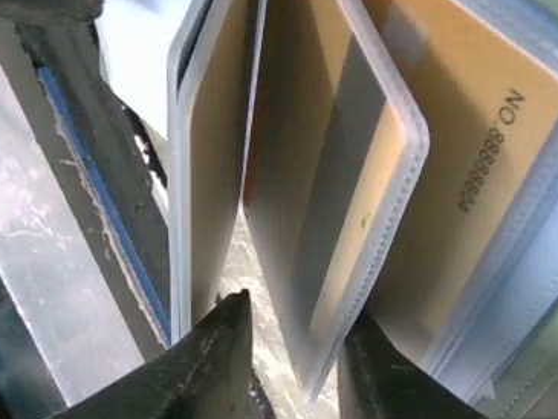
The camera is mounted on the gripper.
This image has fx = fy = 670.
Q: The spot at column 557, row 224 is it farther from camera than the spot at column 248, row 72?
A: No.
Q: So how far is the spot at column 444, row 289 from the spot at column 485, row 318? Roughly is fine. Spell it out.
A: One centimetre.
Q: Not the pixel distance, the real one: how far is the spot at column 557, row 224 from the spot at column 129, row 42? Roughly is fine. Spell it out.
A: Fifteen centimetres.
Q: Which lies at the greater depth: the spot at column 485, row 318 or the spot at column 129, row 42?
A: The spot at column 129, row 42.
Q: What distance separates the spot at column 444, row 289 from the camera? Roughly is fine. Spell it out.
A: Twelve centimetres.
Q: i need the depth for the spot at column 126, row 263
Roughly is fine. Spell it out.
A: Thirty centimetres.
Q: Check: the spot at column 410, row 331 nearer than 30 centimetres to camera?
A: Yes.
